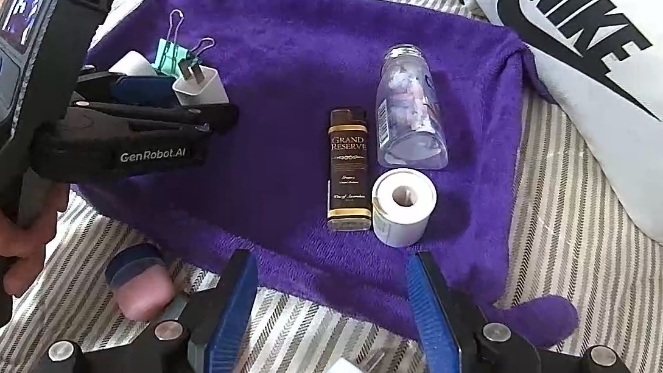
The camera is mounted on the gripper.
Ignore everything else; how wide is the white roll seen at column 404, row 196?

28 millimetres.

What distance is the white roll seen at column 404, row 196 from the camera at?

178 millimetres.

